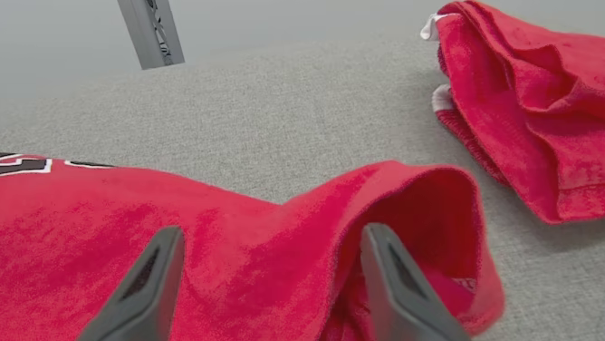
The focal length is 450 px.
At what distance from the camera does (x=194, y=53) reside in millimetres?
677

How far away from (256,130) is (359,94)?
0.073m

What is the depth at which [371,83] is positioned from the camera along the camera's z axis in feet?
1.019

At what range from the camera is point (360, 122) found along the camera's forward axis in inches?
10.64

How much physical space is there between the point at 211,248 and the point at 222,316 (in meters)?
0.024

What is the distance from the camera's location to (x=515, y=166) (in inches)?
7.44

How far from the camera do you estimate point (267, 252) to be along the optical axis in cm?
14.4

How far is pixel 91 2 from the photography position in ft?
1.988

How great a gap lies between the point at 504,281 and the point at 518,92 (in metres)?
0.074

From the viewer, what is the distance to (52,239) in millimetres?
158

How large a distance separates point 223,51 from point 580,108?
0.574m

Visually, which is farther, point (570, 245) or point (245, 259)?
point (570, 245)

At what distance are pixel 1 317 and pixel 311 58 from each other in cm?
28.0

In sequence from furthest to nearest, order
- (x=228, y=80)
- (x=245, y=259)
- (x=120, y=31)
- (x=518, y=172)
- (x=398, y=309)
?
(x=120, y=31) → (x=228, y=80) → (x=518, y=172) → (x=245, y=259) → (x=398, y=309)

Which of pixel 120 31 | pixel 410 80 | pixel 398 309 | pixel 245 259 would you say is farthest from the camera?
pixel 120 31

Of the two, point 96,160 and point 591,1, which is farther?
point 591,1

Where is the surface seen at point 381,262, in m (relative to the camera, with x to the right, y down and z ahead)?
(0.016, 0.019, 0.092)

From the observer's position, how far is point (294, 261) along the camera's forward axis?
0.143 metres

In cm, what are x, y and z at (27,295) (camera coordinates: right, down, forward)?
(-10.2, 4.6, 15.4)

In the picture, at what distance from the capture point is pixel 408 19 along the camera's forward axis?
2.275 ft

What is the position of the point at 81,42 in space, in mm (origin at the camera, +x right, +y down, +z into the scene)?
(-319, -185, 633)

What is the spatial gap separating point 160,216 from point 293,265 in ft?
0.190

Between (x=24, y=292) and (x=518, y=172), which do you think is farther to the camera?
(x=518, y=172)
